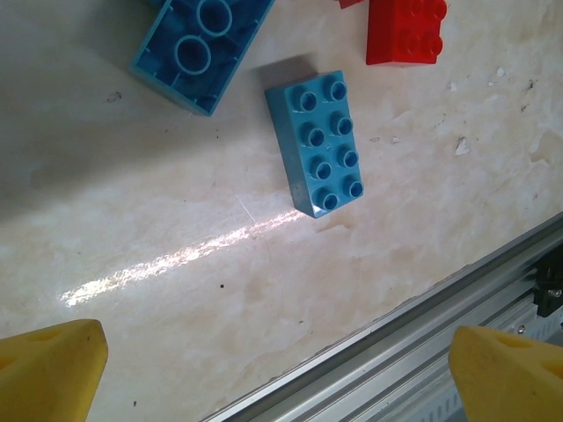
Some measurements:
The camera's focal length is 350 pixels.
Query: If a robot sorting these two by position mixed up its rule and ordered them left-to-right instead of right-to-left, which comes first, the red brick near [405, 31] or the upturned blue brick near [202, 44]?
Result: the upturned blue brick
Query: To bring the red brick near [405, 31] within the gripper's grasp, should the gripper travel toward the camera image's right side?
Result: yes
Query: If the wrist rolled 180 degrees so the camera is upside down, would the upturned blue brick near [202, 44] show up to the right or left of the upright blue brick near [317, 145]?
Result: right
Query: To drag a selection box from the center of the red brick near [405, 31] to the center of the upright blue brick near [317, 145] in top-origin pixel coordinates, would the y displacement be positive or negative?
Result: positive
